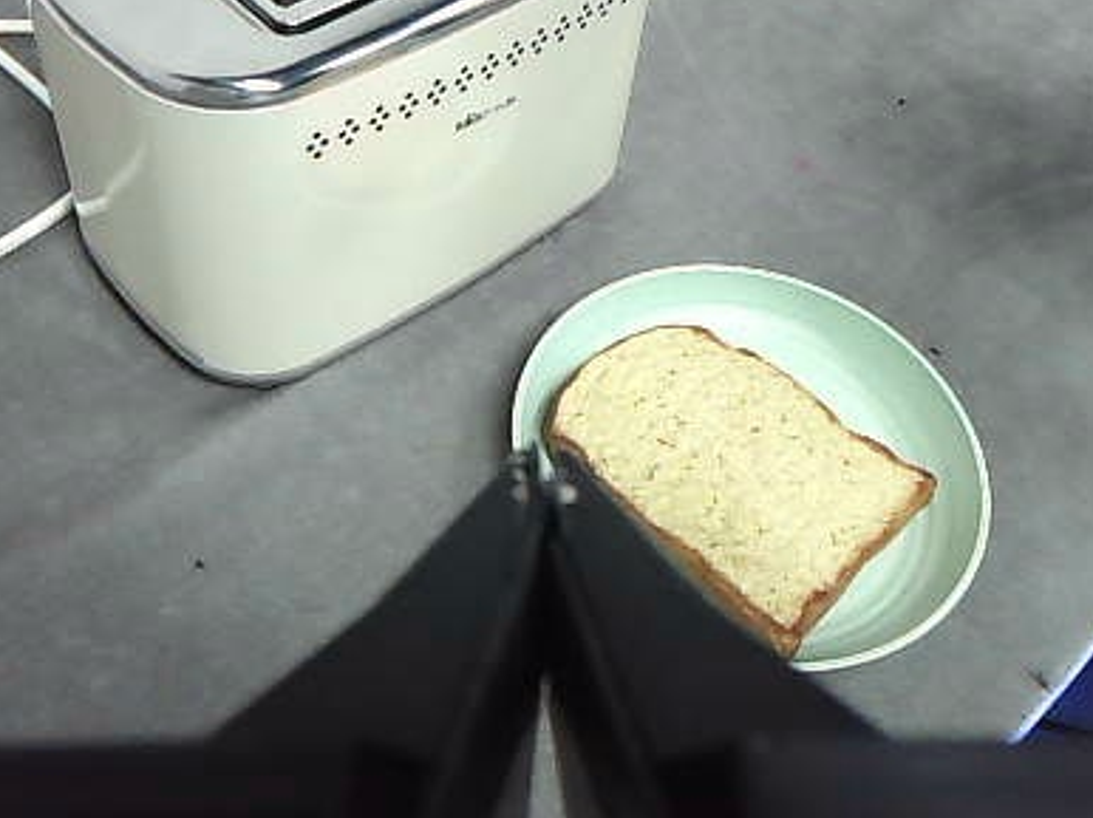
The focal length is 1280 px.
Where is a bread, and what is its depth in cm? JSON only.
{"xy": [768, 499], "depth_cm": 52.3}
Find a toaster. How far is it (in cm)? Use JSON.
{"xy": [324, 125], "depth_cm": 45.4}
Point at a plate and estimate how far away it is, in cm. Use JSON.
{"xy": [808, 329], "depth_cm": 60.4}
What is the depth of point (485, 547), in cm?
10.6
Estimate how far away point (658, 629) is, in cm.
9.2
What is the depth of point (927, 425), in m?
0.573
